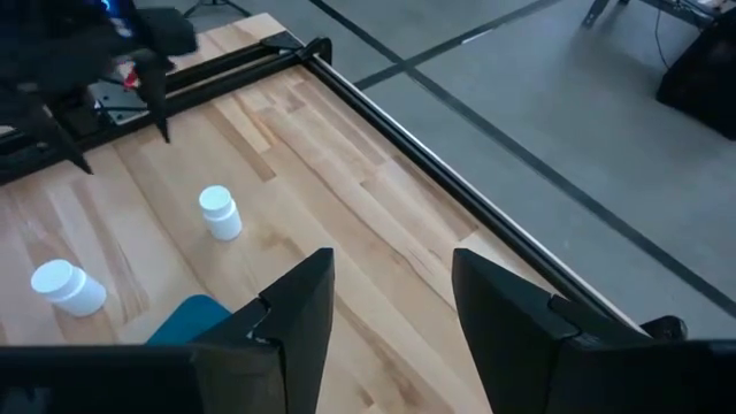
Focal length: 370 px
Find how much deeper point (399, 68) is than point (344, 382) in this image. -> About 178.8cm
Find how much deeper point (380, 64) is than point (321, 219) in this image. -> About 167.6cm
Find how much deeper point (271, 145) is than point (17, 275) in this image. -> About 15.3cm
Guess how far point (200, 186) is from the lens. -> About 53.2cm
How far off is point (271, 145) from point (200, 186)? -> About 12.5cm
